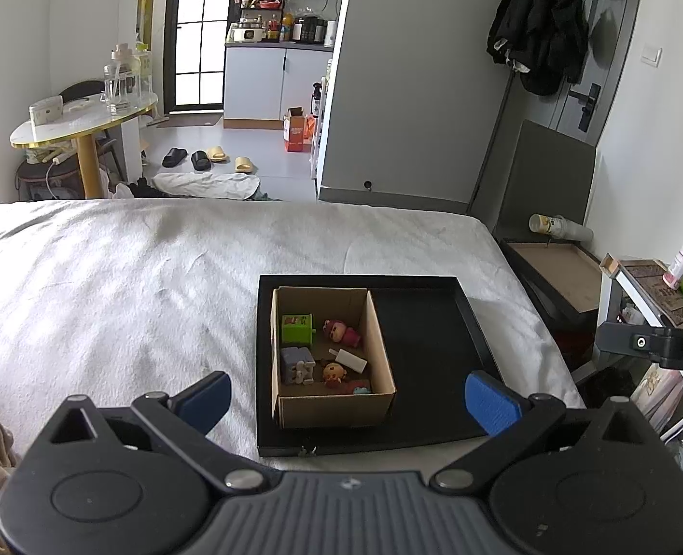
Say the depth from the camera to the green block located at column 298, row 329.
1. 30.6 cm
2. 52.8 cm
2. 52.8 cm

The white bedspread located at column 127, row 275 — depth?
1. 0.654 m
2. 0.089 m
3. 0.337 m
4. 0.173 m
1. 0.654 m

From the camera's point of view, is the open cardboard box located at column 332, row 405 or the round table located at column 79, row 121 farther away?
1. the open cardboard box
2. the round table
2. the round table

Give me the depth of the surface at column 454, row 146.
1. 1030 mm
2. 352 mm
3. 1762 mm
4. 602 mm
3. 1762 mm

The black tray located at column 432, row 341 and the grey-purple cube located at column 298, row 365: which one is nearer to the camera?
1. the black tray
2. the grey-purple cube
2. the grey-purple cube

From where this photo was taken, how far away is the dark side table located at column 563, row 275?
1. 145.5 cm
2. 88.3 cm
2. 88.3 cm

